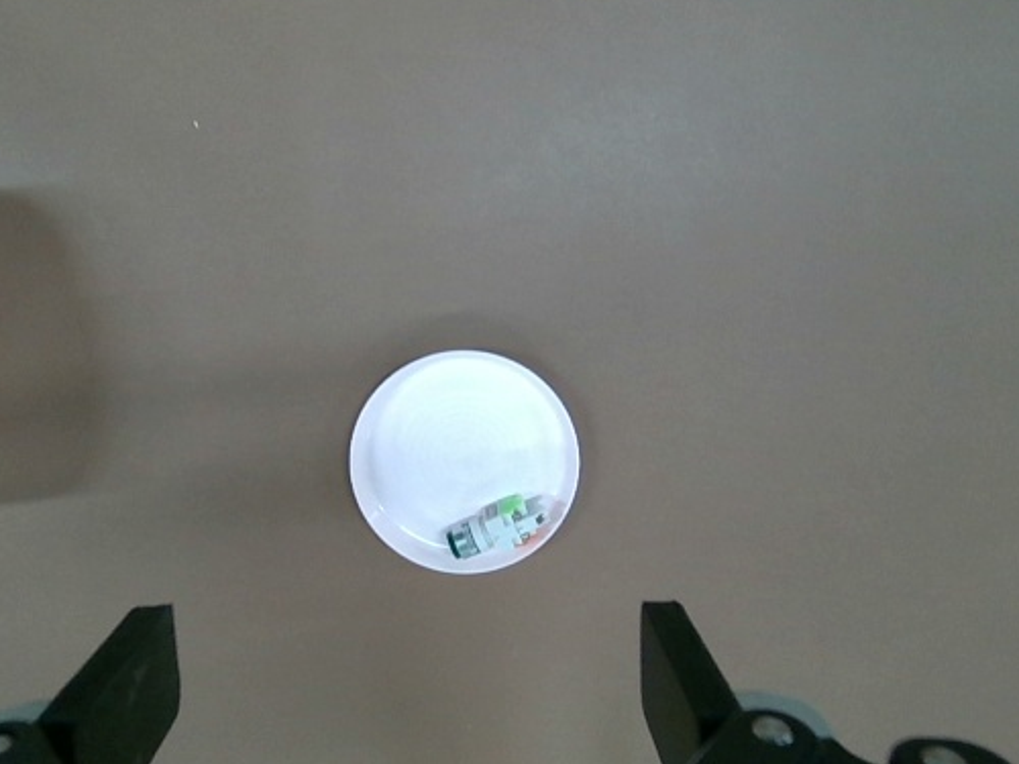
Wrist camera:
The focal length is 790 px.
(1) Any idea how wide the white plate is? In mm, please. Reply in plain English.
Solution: Roughly 183 millimeters.
